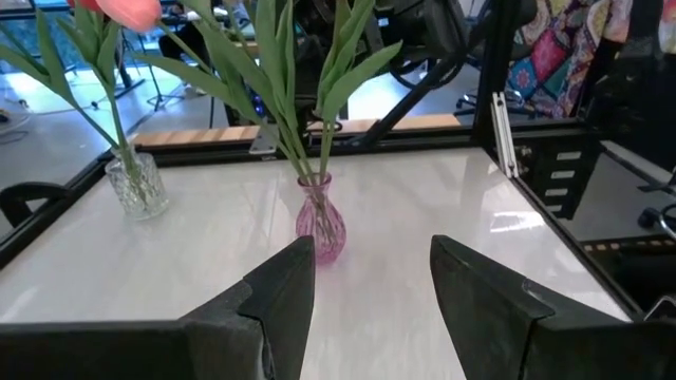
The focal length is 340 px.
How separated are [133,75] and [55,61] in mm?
4479

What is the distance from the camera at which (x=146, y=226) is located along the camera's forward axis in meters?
0.497

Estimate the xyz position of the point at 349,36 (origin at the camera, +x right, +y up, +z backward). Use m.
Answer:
(0.006, 0.123, -0.268)

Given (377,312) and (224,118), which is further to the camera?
(224,118)

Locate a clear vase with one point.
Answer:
[138,187]

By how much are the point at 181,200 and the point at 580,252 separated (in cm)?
57.0

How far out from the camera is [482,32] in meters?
0.546

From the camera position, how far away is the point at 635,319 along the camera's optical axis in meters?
0.330

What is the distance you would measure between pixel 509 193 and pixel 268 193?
1.233ft

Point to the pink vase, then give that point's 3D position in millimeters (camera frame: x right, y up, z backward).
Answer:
(319, 224), at (-25, -35, -389)

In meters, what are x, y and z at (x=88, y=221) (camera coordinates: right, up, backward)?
(-0.386, -0.043, -0.517)

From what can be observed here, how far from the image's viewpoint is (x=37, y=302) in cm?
38.8

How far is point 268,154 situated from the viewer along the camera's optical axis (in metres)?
0.642

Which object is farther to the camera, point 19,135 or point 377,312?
point 19,135

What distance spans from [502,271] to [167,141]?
81.2cm

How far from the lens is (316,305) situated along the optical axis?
367 millimetres

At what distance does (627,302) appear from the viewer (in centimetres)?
34.8

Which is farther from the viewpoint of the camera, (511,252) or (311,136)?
(311,136)

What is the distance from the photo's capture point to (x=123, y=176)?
1.588 ft
